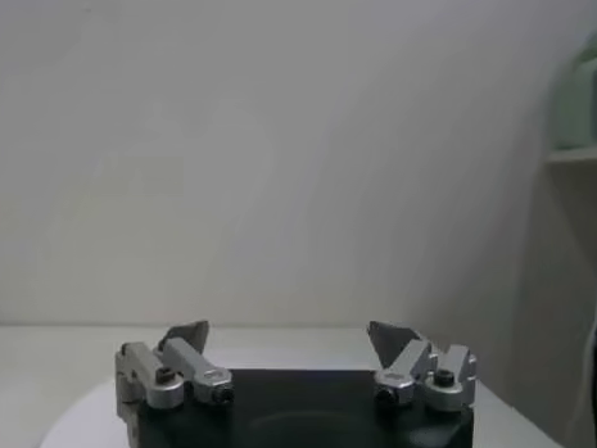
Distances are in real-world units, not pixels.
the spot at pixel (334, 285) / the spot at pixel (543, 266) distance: 35.4 cm.
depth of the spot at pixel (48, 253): 59.9 cm.
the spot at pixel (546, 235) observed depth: 71.5 cm.
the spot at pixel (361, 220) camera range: 66.4 cm.
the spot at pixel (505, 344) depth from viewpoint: 72.3 cm.
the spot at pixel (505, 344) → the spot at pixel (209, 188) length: 55.2 cm.
